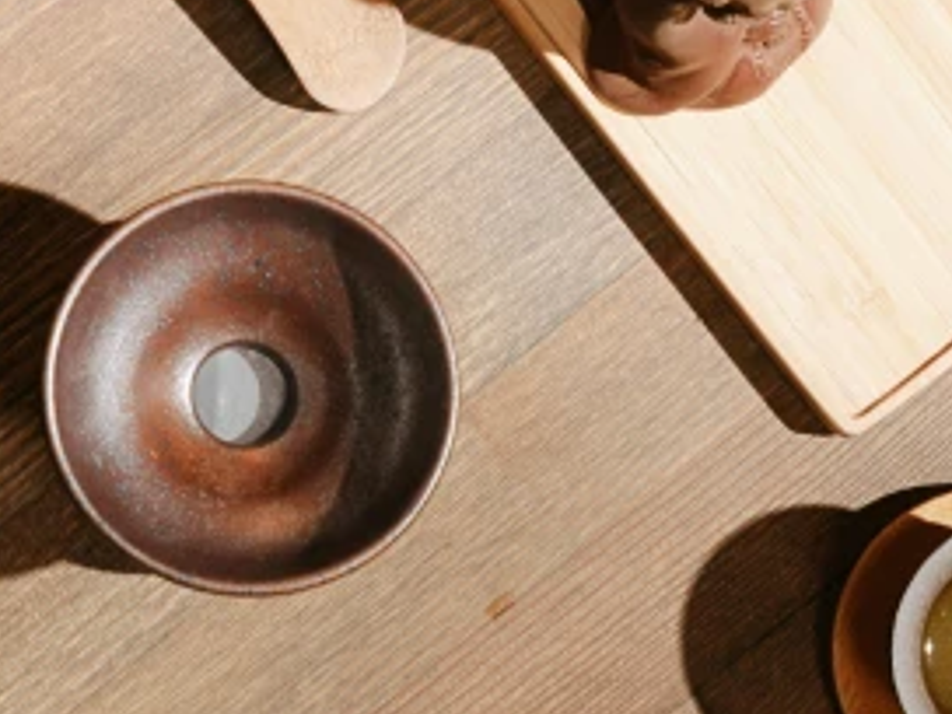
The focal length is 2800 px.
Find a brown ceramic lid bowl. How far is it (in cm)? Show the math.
Location: (250, 390)
Edge pixels: (113, 236), (390, 540)
Apparent span = √((390 - 113)² + (540 - 236)²) = 411 px
Actual span ≈ 9.2 cm
Depth = focal length × actual span / apparent span = 2800 × 9.2 / 411 = 62.7 cm
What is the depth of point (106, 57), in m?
0.643
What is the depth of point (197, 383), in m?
0.643
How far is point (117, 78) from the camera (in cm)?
64.3
